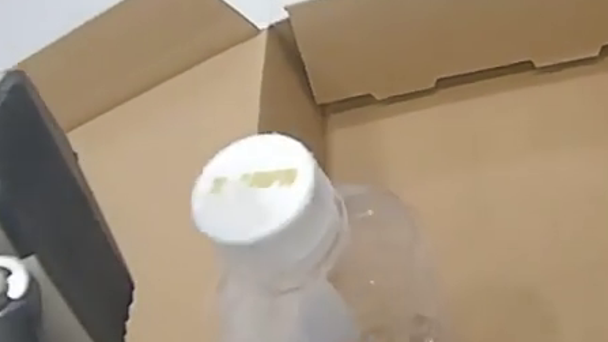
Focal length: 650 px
I'm about to grab the white round cap. How wide is it? Answer: Roughly 3.2 centimetres.
The white round cap at 263,203 and the bottle at 329,314: distance? Answer: Straight line: 3.7 centimetres.
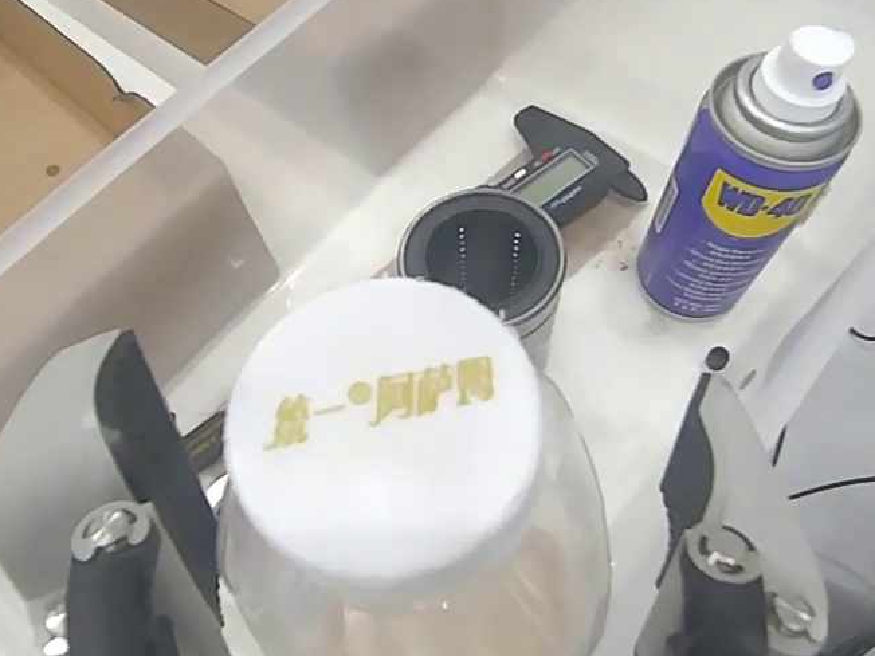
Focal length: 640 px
I'm about to grab the blue spray can. How wide is it? Answer: Roughly 4.1 centimetres.
